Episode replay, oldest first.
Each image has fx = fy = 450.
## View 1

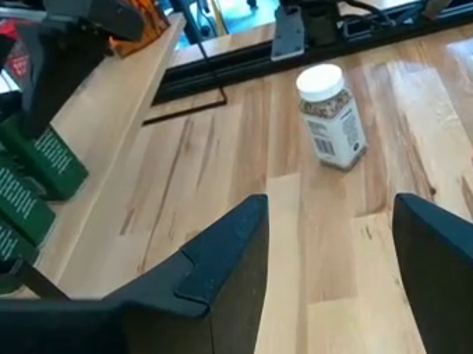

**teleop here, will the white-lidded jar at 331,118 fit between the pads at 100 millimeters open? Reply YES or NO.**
YES

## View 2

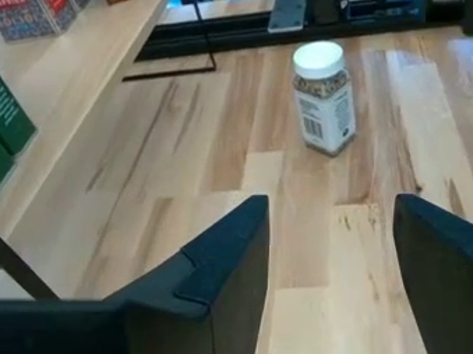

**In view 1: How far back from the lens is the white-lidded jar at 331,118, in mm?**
434

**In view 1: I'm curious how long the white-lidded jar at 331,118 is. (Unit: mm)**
112

